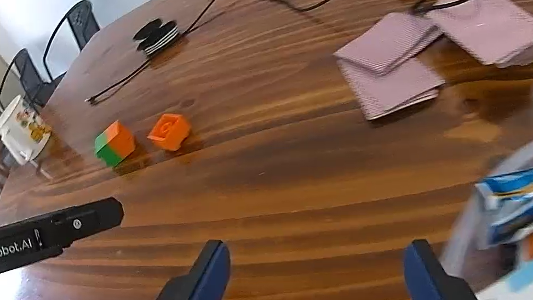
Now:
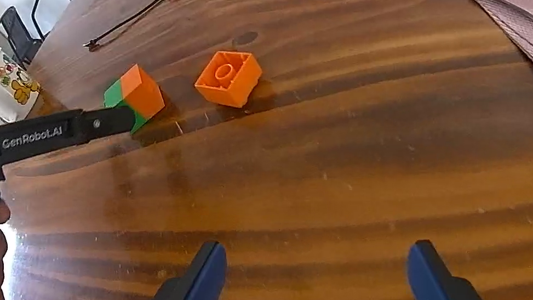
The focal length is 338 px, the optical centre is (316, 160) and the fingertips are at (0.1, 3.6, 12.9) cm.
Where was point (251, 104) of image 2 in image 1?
[183, 148]
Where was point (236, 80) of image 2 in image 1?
[170, 133]
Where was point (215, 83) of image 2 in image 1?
[160, 134]
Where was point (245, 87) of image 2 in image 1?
[177, 138]
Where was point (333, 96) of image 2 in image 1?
[227, 142]
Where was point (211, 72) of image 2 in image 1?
[158, 128]
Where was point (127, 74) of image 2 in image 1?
[110, 127]
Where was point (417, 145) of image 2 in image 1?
[265, 173]
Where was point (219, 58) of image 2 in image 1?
[164, 119]
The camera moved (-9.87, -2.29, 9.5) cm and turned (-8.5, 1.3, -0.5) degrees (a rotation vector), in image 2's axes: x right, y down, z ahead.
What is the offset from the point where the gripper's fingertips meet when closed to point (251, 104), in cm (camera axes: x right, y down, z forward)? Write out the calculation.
Same point in image 1: (183, 148)
Lens distortion: too large to triangulate
Depth ≈ 21.6 cm
Right of the camera ≈ -4.3 cm
Down from the camera ≈ -3.7 cm
Offset = (right, down, depth) − fingertips = (-4.3, -3.7, 21.6) − (0.1, 3.6, 12.9) = (-4.4, -7.3, 8.7) cm
Would closing now pinch that exact spot? no
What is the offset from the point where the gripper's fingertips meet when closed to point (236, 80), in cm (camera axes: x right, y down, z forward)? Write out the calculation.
Same point in image 1: (170, 133)
Lens distortion: too large to triangulate
Depth ≈ 20.0 cm
Right of the camera ≈ -4.9 cm
Down from the camera ≈ -4.9 cm
Offset = (right, down, depth) − fingertips = (-4.9, -4.9, 20.0) − (0.1, 3.6, 12.9) = (-5.0, -8.5, 7.1) cm
Would closing now pinch that exact spot? no
